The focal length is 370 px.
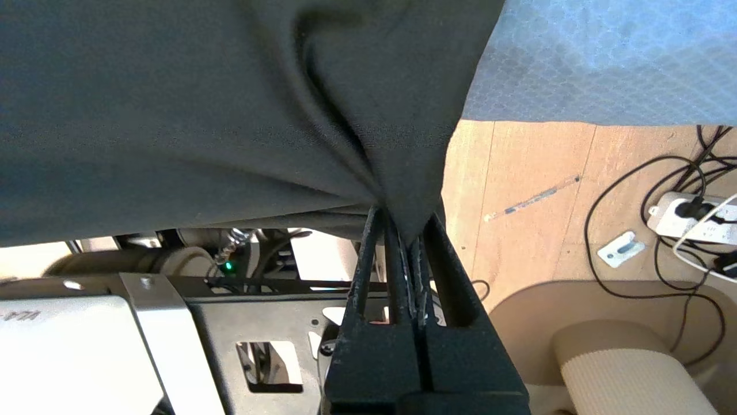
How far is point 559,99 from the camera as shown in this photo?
20.4cm

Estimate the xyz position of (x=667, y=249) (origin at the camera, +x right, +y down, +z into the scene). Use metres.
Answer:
(0.619, 0.080, 0.770)

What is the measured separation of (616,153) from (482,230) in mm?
291

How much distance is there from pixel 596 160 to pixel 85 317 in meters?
0.81

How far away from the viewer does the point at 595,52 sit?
0.17m

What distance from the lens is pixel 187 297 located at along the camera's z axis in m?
0.33

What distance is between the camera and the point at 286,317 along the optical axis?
1.035ft

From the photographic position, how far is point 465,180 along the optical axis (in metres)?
0.76

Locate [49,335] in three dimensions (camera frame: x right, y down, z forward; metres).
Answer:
(-0.275, 0.107, 0.318)

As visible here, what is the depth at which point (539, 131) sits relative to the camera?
27.49 inches

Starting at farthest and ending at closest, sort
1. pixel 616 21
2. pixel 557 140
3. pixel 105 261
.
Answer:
pixel 557 140, pixel 105 261, pixel 616 21

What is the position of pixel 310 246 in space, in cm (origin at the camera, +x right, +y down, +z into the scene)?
(-9.3, 5.7, 58.6)

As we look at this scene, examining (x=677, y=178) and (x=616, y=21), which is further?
(x=677, y=178)

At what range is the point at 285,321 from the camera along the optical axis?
1.040 feet

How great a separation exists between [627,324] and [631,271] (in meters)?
0.16

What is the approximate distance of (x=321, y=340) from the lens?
32.1cm

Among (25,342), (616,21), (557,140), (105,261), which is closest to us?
(616,21)

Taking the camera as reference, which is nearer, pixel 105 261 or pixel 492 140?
pixel 105 261

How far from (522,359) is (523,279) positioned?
0.27 meters

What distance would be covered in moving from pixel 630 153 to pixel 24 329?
0.89m

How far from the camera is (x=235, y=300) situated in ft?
1.04

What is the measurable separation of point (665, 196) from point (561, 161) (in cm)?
21.9

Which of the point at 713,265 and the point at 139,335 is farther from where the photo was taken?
the point at 713,265
